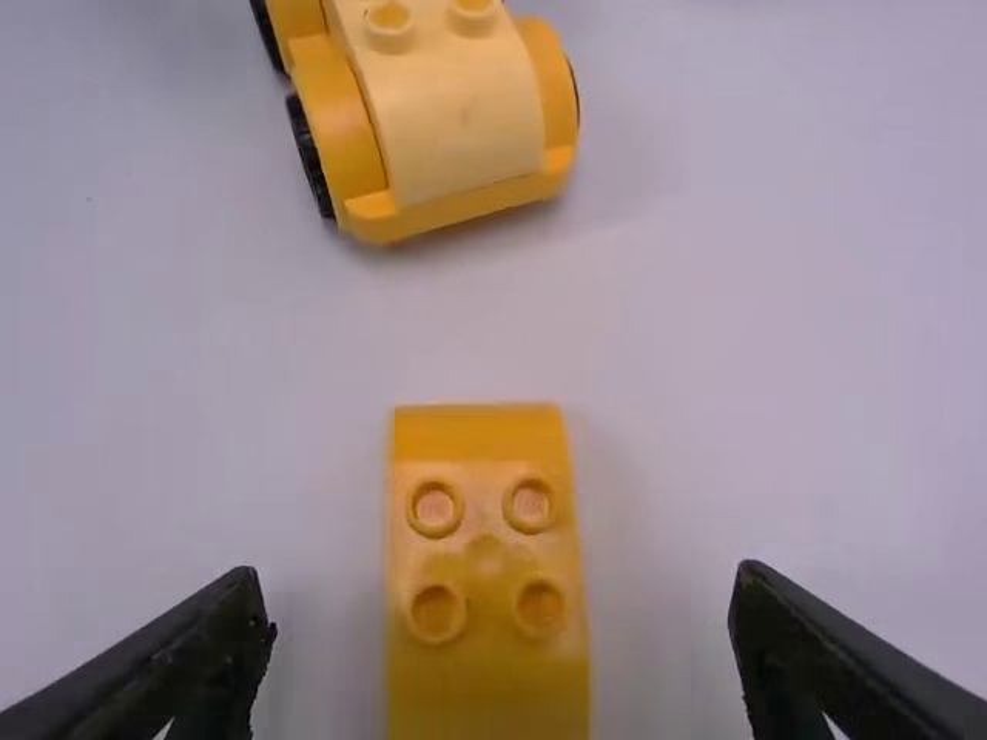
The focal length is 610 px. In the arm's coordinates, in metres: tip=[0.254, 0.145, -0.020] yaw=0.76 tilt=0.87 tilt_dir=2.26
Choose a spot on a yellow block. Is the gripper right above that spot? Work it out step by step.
Yellow block: pixel (488, 635)
Where the gripper would land: (499, 598)
Gap right in the picture ≈ -0.002 m
Gap up in the picture ≈ -0.005 m
Picture right, in the arm's axes = (cos(yaw), sin(yaw)) = (cos(0.76), sin(0.76)) = (0.725, 0.689)
Picture up, in the arm's axes = (-sin(yaw), cos(yaw)) = (-0.689, 0.725)
Move = gap right × picture right + gap up × picture up = -0.002 × (0.725, 0.689) + (-0.005) × (-0.689, 0.725) = (0.002, -0.005) m
New position = tip + move = (0.254, 0.145) + (0.002, -0.005) = (0.256, 0.140) m
Length of the move = √(0.002² + (-0.005)²) = 0.005 m
Lined up (within 0.02 m)? 0.005 < 0.02, so yes
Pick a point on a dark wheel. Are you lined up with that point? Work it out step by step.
Dark wheel: pixel (296, 114)
Where the gripper would land: (499, 598)
Gap right in the picture ≈ -0.041 m
Gap up in the picture ≈ 0.091 m
Picture right, in the arm's axes = (cos(yaw), sin(yaw)) = (cos(0.76), sin(0.76)) = (0.725, 0.689)
Picture up, in the arm's axes = (-sin(yaw), cos(yaw)) = (-0.689, 0.725)
Move = gap right × picture right + gap up × picture up = -0.041 × (0.725, 0.689) + 0.091 × (-0.689, 0.725) = (-0.092, 0.038) m
New position = tip + move = (0.254, 0.145) + (-0.092, 0.038) = (0.162, 0.183) m
Length of the move = √((-0.092)² + 0.038²) = 0.100 m
Lined up (within 0.02 m)? 0.100 ≥ 0.02, so no
